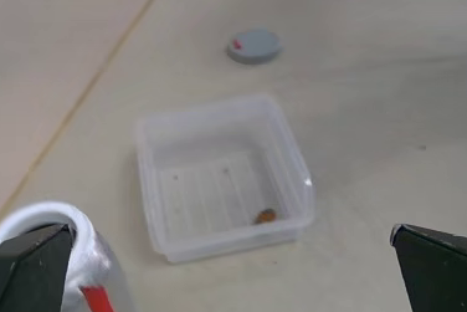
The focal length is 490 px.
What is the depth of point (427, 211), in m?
0.293
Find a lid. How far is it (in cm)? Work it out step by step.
Location: (252, 45)
Edges: (226, 49), (279, 44)
Span in pixels = √((279 - 226)² + (49 - 44)²) = 53 px
True span ≈ 4.7 cm
Distance from the camera = focal length × true span / span in pixels = 490 × 4.7 / 53 = 43.5 cm
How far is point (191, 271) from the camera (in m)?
0.288
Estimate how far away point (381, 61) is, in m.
0.394
